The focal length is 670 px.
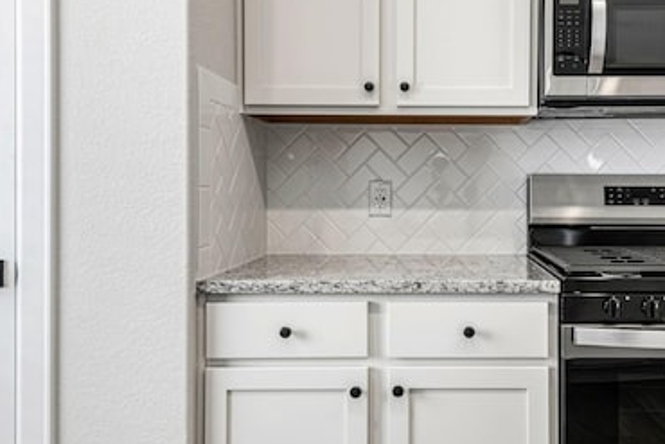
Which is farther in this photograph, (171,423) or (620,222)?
(620,222)

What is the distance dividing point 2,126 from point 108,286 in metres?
0.44

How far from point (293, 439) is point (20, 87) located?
105 centimetres

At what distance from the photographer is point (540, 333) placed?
1.60 metres

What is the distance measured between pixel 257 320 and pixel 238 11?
34.8 inches

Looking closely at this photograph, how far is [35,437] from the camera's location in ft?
5.51

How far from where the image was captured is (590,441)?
159 cm

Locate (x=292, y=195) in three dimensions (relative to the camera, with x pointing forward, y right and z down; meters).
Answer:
(2.30, -0.13, -0.09)

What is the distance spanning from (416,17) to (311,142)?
594mm

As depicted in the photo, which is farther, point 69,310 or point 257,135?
point 257,135

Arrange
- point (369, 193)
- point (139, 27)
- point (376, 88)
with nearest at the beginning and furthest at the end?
point (139, 27)
point (376, 88)
point (369, 193)

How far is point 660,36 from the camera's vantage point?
1.74 m

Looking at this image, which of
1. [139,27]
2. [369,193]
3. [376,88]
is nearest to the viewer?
[139,27]

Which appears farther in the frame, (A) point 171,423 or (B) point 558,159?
(B) point 558,159

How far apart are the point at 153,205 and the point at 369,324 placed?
0.58 m

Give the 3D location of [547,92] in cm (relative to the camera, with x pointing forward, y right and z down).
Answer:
(179, 60, -36)

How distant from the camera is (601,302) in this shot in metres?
1.57

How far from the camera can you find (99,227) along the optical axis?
165 cm

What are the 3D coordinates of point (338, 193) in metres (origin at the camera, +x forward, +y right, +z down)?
(2.28, 0.03, -0.10)

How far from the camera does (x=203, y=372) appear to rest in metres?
1.70

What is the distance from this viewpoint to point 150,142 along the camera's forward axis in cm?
163

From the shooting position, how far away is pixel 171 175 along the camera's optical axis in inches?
64.0

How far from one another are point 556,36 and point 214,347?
3.98ft
